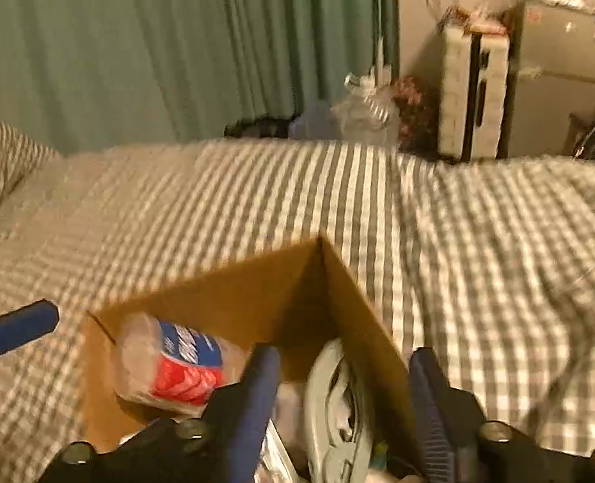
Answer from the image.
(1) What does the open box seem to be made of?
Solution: It seems to be made of brown cardboard.
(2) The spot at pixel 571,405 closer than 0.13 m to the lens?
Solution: no
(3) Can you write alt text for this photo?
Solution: A gripper reaches toward an open box of assorted items on a checkered bedspread.
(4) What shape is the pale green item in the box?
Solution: It is a long, rounded oval with openings in it.
